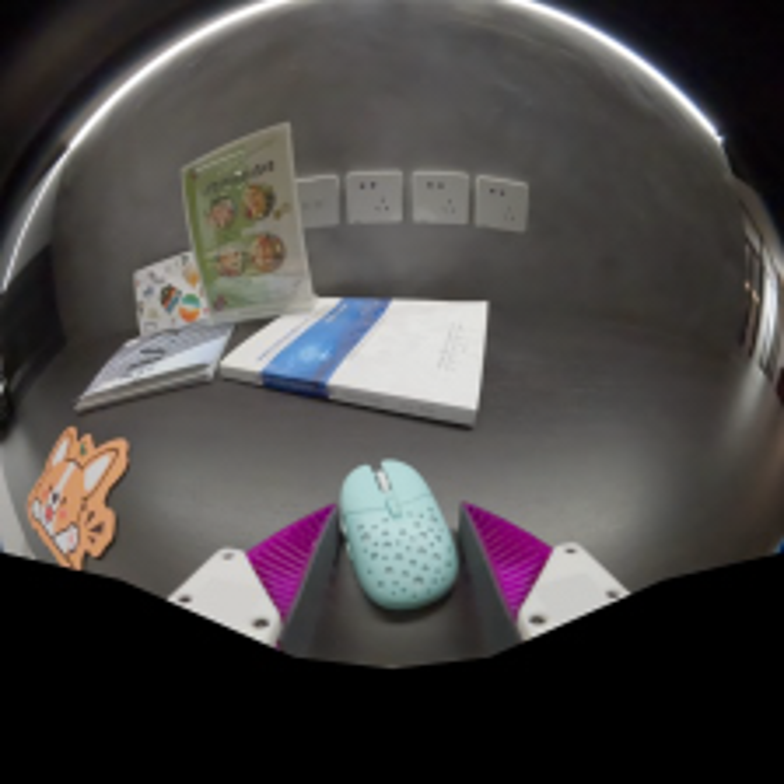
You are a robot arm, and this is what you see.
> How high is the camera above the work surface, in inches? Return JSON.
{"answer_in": 7.3}
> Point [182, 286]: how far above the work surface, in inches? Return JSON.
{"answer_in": 3.3}
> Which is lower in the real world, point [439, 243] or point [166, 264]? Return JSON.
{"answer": "point [439, 243]"}
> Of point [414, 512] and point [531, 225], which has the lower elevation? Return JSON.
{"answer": "point [414, 512]"}
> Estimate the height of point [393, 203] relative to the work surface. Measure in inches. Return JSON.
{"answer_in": 7.0}
